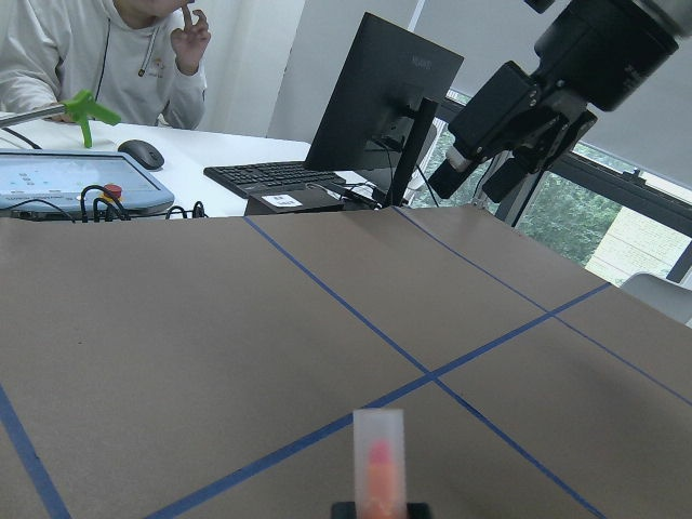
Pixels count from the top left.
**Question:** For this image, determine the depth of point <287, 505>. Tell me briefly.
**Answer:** Somewhere near 379 millimeters.

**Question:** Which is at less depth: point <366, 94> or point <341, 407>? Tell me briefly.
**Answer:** Point <341, 407>.

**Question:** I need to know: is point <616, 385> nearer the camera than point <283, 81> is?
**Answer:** Yes.

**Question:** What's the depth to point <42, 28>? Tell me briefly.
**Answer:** About 1194 millimeters from the camera.

